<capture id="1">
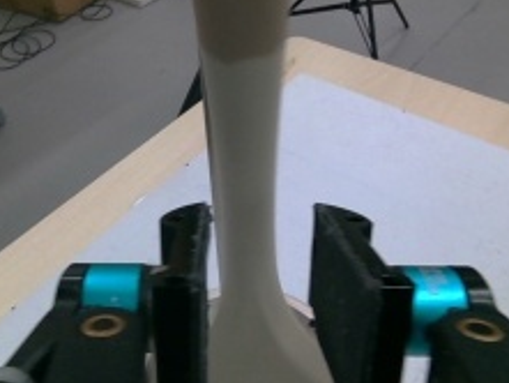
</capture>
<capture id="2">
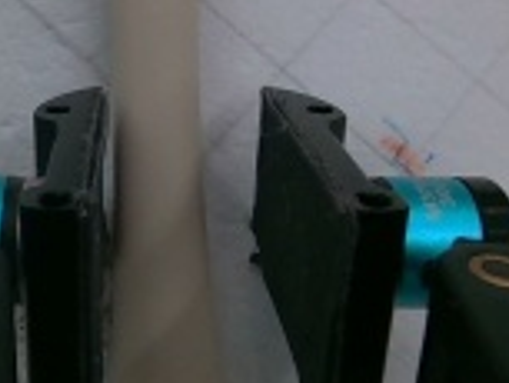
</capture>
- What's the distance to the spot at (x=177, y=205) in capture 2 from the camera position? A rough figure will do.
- Approx. 0.1m
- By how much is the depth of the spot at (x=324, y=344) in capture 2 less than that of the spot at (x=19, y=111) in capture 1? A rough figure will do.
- 1.5m
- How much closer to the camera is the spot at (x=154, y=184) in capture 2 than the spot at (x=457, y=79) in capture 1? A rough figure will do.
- 1.7m
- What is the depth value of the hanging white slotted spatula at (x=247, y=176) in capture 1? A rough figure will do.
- Approx. 0.1m
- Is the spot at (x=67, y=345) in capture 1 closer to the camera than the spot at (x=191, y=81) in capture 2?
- Yep
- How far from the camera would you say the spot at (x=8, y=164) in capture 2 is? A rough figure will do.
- Approx. 0.1m
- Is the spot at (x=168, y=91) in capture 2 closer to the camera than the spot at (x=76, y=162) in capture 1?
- Yep
